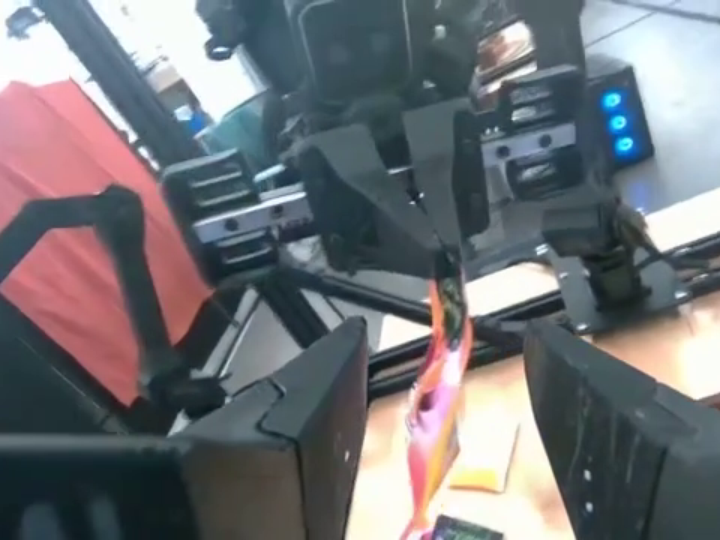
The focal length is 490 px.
Please tell me the depth of the hanging sachet at [432, 393] as seen from the camera. I need it in cm.
14.5
If you stretched a string from the surface at [38, 369] straight to the hanging sachet at [432, 393], how long would it be? I need it in cm.
248.5
Distance from camera to the surface at [159, 323]: does it exceed 100 centimeters? Return a boolean.
false
Is the surface at [441, 257] in excess of 30 centimeters from the lens? Return a boolean.
false
what depth is the surface at [200, 338] at
I need it in cm.
313.5
How far away does the surface at [704, 305] sit from the point where this was shot? I need it in cm.
49.0
